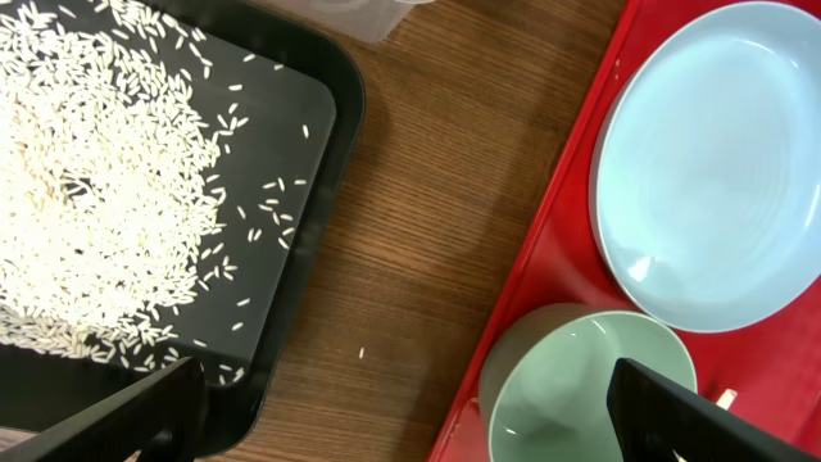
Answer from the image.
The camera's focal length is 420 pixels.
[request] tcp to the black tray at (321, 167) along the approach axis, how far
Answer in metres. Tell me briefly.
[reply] Around 0.126 metres forward.
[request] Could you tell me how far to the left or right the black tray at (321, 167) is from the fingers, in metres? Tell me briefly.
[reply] Looks like 0.044 metres left.
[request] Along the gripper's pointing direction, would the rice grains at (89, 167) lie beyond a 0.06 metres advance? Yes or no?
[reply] yes
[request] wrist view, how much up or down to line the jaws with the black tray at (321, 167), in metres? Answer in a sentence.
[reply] That's 0.011 metres up, gripper frame.
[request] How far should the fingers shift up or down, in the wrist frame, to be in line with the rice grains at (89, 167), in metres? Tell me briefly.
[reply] 0.018 metres up in the tool frame.
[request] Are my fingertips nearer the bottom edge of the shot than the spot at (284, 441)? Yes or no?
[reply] No.
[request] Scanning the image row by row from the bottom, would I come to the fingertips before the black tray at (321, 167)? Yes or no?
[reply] Yes.
